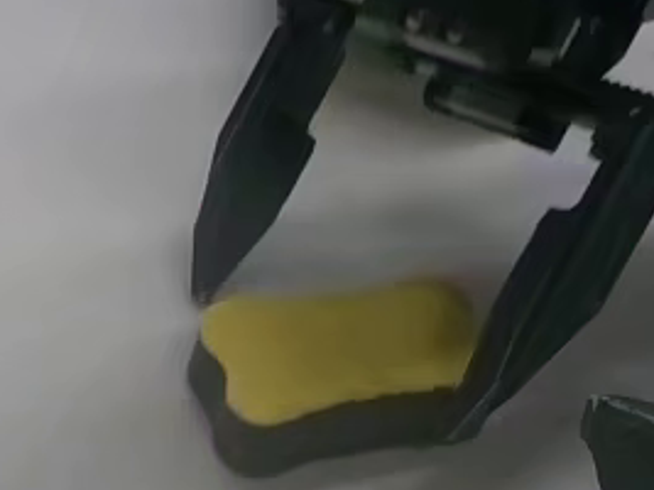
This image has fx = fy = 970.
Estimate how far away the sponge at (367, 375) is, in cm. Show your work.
Physical span ≈ 5.9 cm
Opposite edges: (195, 392), (466, 366)
Span in the image = √((466 - 195)² + (392 - 366)²) = 272 px
Depth = focal length × physical span / span in the image = 970 × 5.9 / 272 = 21.0 cm
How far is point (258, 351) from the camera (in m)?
0.21
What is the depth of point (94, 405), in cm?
21.4
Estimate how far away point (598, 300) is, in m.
0.19
